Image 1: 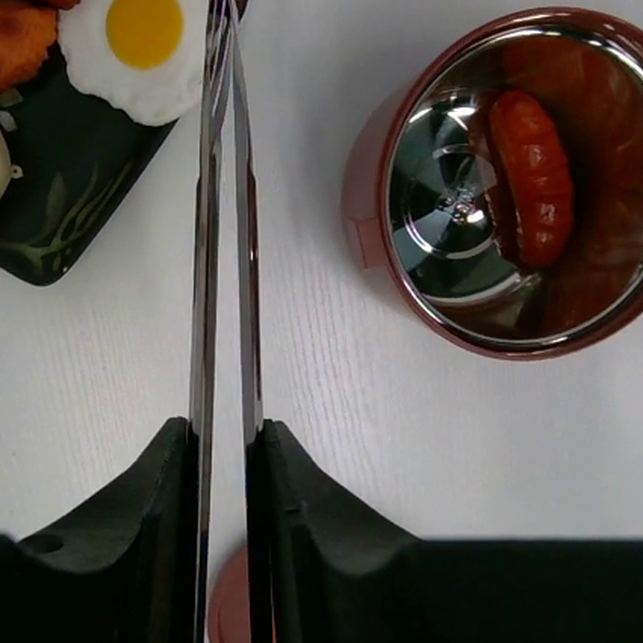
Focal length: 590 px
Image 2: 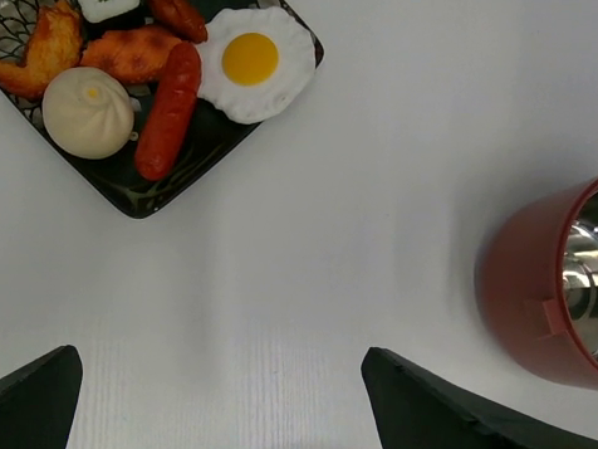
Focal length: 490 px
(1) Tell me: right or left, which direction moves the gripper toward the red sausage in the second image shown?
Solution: left
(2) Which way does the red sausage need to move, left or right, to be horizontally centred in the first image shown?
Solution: left
